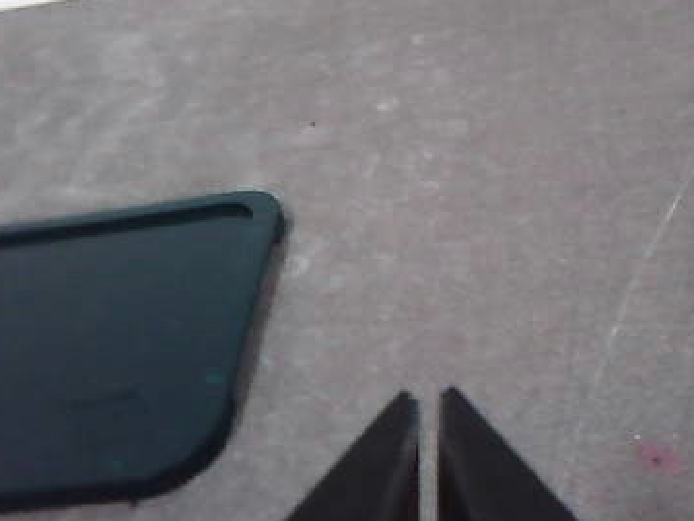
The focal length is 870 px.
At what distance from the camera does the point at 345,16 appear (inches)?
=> ~23.0 inches
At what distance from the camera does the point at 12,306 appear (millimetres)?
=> ~381 millimetres
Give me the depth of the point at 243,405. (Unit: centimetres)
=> ~30.5 centimetres
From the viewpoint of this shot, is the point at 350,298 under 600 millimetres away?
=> Yes
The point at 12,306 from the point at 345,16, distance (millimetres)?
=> ~305 millimetres
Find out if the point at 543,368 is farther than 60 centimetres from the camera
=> No
